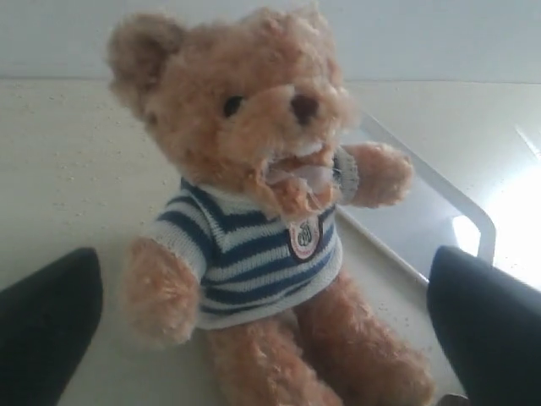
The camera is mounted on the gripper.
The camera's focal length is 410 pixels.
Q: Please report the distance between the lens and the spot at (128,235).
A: Looks like 313 mm.
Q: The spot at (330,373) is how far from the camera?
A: Its depth is about 283 mm.
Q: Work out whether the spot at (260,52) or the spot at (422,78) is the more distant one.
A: The spot at (422,78), I'd say.
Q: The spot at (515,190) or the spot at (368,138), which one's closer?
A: The spot at (368,138), I think.
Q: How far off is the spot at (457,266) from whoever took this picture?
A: Estimated at 94 mm.
